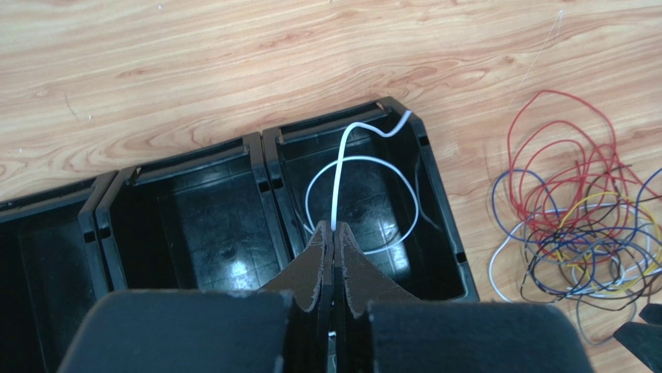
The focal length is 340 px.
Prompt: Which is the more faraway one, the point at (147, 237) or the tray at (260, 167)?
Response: That's the point at (147, 237).

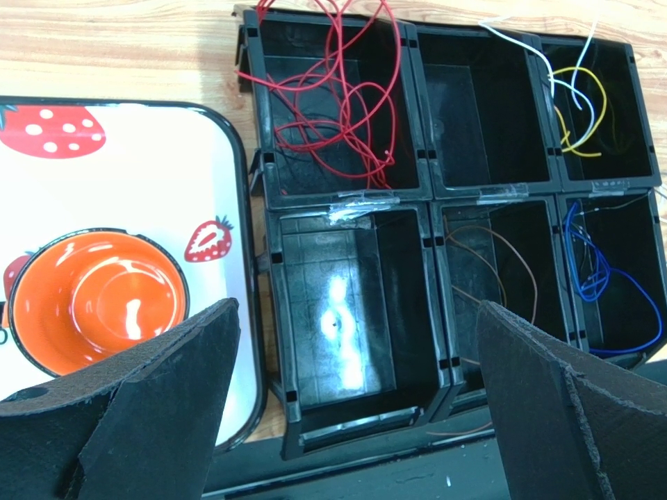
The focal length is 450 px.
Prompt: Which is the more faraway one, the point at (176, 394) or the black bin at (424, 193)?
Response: That's the black bin at (424, 193).

